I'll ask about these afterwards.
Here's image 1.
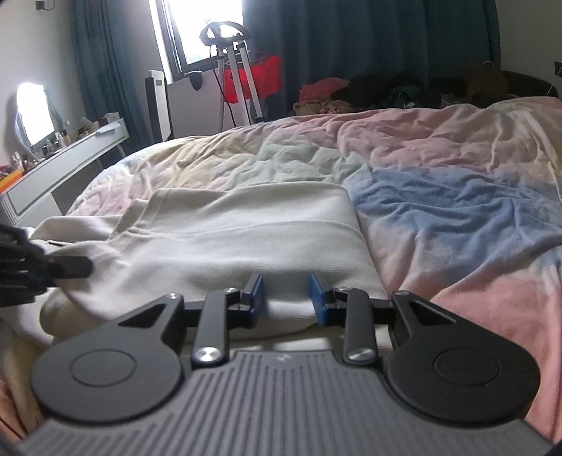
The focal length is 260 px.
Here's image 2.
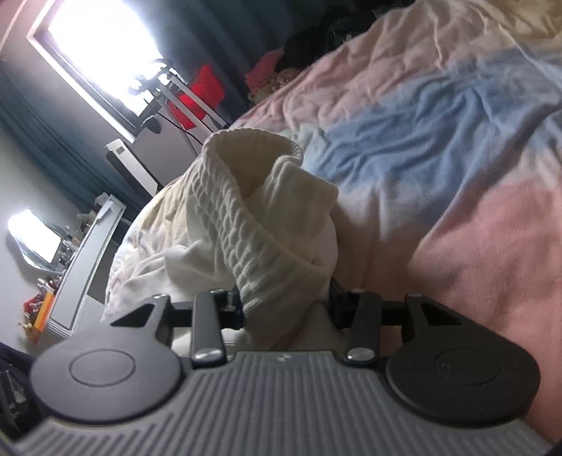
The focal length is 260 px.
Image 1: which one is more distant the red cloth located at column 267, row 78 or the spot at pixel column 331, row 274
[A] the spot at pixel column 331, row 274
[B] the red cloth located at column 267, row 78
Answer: B
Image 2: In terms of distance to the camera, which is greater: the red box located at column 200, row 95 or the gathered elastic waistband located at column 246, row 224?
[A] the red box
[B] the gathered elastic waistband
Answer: A
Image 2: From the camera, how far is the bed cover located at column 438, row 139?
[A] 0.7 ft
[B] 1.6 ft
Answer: A
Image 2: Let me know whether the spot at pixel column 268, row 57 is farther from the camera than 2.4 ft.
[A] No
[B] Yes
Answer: B
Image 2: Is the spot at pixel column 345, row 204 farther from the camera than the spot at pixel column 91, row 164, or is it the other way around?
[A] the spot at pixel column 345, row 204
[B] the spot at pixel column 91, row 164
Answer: B
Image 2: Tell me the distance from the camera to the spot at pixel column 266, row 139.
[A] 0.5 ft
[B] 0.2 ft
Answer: A
